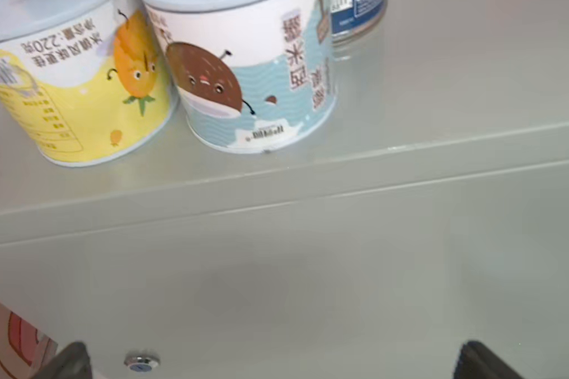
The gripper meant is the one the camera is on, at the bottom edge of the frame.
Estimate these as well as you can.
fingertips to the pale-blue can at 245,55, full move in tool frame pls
left by 9 mm, up by 57 mm, forward by 71 mm

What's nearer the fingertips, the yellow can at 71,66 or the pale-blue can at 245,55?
pale-blue can

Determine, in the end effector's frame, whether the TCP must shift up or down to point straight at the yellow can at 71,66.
up

